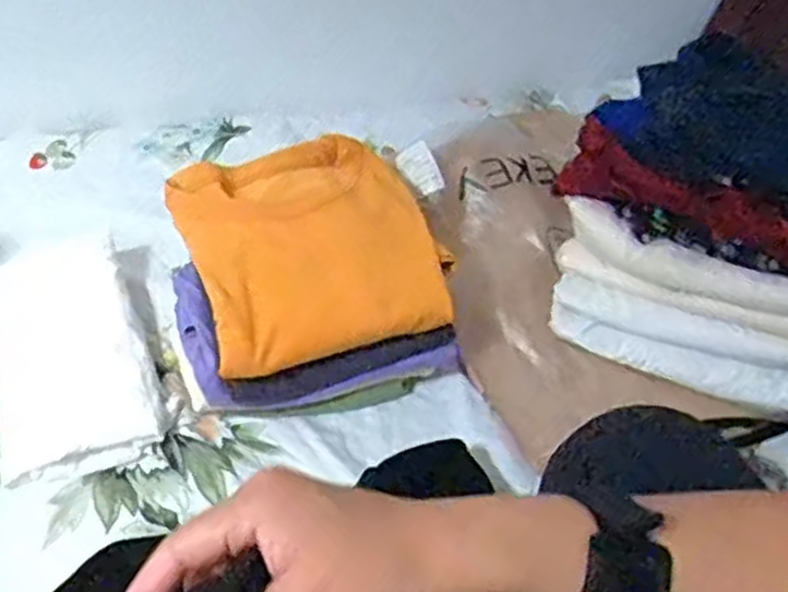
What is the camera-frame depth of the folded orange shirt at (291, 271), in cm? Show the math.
Edge pixels: (199, 279), (425, 217)
Real size across the line of sight ~ 21.5 cm
Apparent size = sqrt((425 - 199)**2 + (279 - 217)**2) = 234 px
Focal length ~ 820 px
Distance from the camera = focal length * real size / apparent size = 820 * 21.5 / 234 = 75.3 cm
